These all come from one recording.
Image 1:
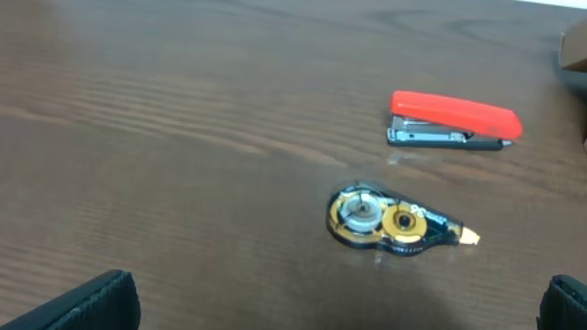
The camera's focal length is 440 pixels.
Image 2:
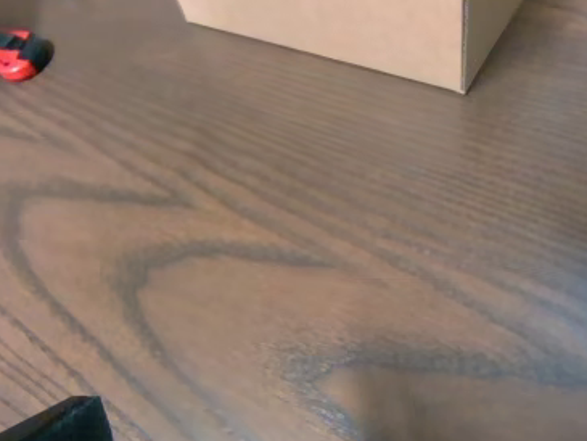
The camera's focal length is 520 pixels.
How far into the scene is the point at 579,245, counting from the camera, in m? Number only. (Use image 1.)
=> 0.271
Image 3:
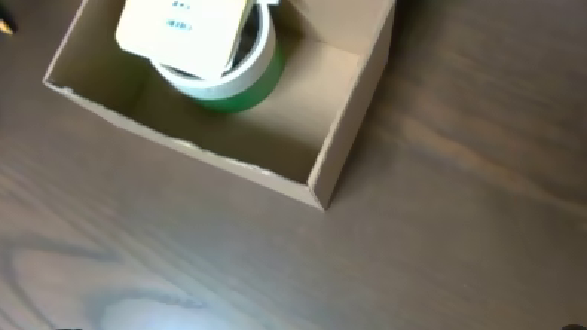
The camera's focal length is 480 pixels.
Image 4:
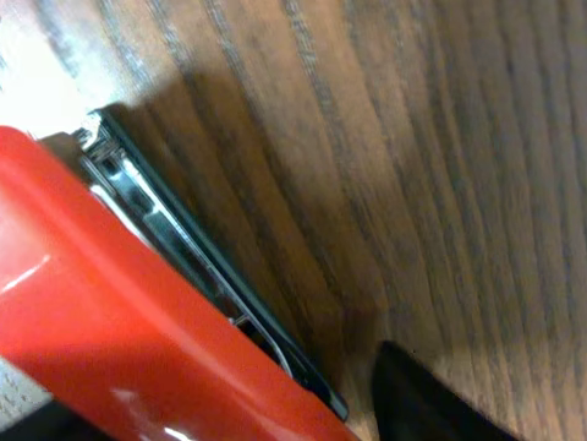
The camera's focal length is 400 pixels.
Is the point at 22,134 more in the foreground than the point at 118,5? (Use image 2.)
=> Yes
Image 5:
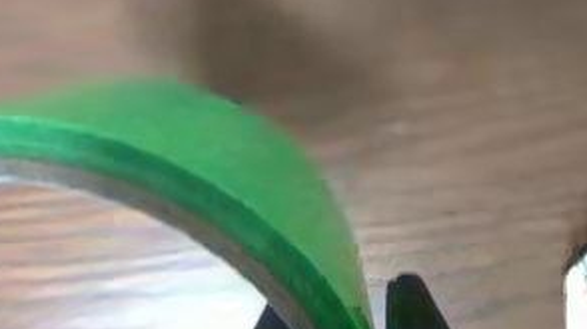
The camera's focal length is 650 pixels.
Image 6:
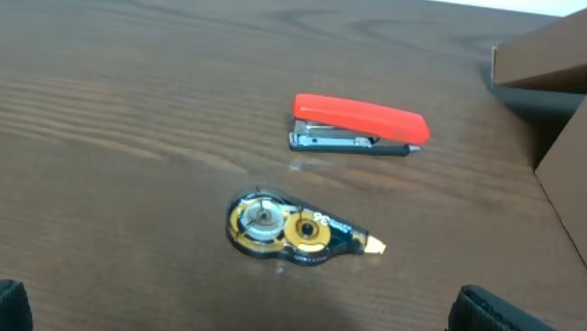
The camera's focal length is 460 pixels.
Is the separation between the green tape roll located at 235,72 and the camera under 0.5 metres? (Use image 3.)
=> Yes
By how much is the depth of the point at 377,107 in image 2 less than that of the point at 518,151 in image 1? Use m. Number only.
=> 0.065
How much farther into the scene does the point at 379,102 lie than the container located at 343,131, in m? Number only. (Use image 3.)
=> 0.077
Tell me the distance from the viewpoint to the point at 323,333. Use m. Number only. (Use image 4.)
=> 0.100
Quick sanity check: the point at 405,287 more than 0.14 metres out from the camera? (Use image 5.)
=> No
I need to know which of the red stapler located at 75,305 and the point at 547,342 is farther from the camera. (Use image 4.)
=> point at 547,342
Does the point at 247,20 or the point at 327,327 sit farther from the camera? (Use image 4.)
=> point at 327,327
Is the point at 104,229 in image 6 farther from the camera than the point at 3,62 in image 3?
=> No
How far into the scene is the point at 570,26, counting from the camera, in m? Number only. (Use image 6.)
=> 0.341
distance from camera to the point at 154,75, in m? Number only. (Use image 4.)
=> 0.073
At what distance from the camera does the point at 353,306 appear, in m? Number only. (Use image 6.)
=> 0.264
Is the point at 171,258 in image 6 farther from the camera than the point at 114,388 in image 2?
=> Yes
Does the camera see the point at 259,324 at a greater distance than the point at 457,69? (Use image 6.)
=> No
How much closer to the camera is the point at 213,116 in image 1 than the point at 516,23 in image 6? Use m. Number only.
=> 0.198
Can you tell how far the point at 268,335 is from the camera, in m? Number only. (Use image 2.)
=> 0.213
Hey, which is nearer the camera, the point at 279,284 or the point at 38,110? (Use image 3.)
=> point at 279,284
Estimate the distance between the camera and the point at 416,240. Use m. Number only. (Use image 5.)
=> 0.212
